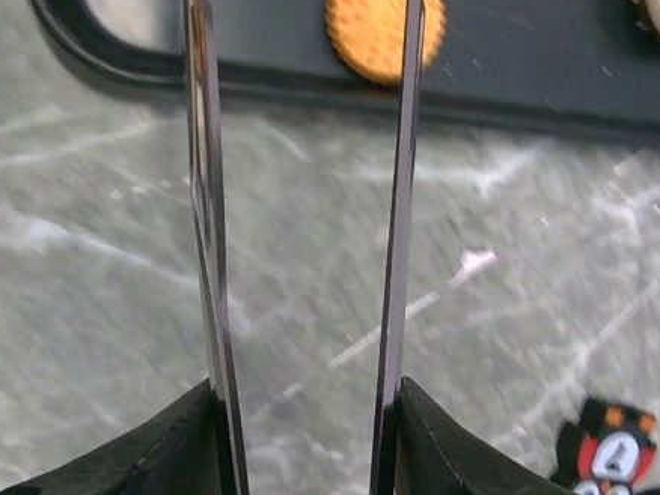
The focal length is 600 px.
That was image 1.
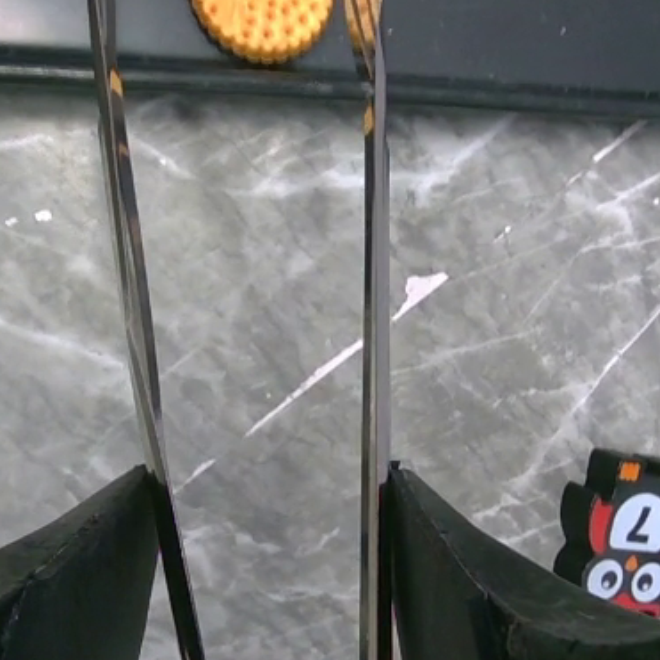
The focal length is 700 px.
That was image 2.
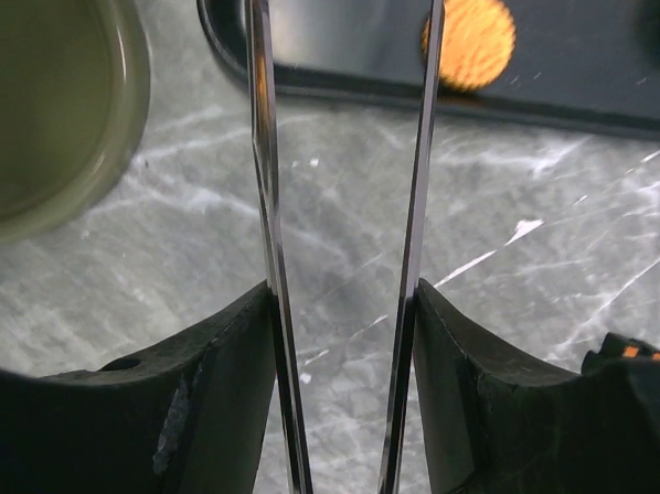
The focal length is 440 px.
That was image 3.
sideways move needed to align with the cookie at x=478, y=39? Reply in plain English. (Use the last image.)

The side-to-side move that centers the gripper on the cookie at x=478, y=39 is 6.4 centimeters right.

